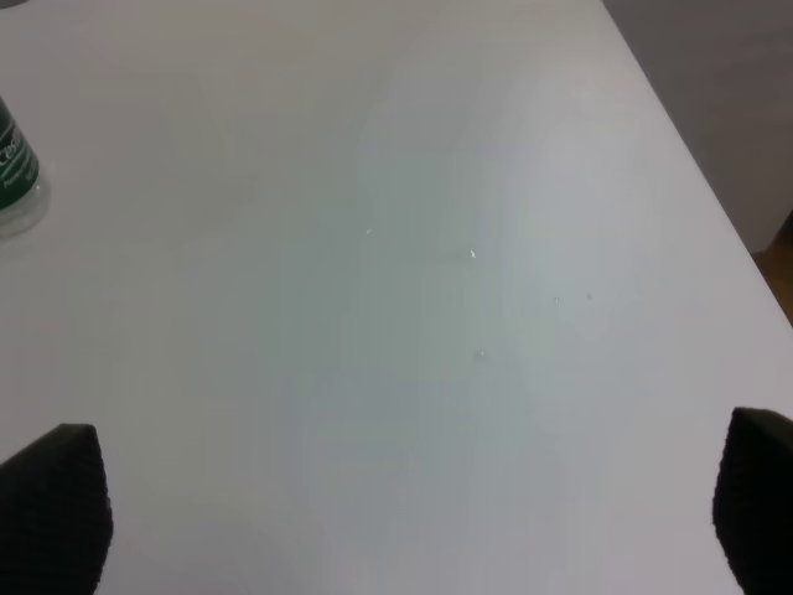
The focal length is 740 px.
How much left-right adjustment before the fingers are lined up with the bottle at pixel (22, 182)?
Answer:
left 224 mm
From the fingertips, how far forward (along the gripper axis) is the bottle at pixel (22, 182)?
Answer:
344 mm
